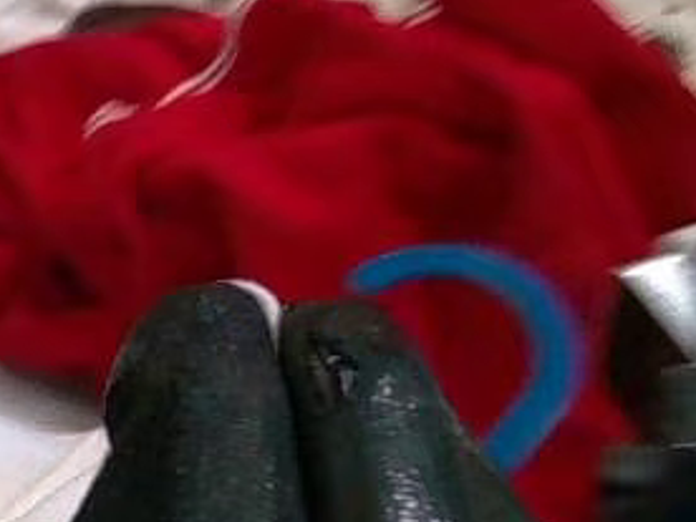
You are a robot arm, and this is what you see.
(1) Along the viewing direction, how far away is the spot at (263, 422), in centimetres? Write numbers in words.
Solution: Seven centimetres
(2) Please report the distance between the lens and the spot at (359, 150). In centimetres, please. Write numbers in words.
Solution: Thirty-one centimetres
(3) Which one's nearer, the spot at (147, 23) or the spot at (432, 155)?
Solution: The spot at (432, 155)
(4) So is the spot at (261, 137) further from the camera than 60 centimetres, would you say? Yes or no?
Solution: No
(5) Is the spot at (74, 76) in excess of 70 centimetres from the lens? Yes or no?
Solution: No
